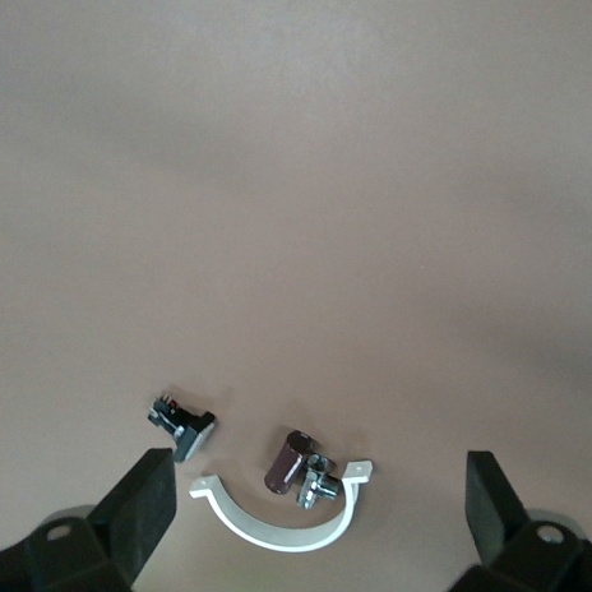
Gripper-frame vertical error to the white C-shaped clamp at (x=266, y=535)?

Down: 23.8 centimetres

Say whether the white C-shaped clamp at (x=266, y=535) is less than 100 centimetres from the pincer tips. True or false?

True

